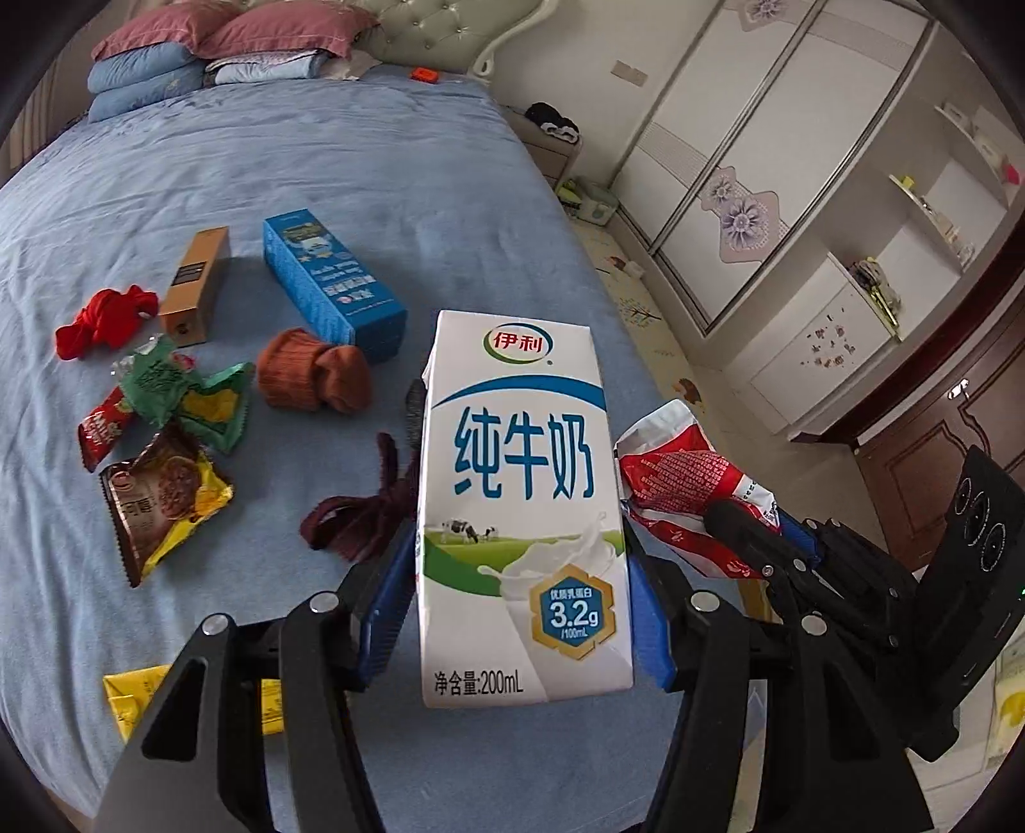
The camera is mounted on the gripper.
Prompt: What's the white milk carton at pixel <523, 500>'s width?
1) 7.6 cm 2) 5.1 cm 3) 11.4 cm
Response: 2

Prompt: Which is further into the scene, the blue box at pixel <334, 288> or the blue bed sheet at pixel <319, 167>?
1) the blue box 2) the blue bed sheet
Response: 2

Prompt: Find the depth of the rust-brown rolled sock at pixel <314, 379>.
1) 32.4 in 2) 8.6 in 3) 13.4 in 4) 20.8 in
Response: 2

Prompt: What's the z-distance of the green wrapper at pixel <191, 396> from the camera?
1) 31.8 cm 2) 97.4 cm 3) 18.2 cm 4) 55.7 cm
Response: 3

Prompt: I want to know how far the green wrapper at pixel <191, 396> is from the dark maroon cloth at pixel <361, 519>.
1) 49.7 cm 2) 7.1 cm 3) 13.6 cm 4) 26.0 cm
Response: 3

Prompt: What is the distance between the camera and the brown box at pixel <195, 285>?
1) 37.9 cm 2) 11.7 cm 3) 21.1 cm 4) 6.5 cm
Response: 3

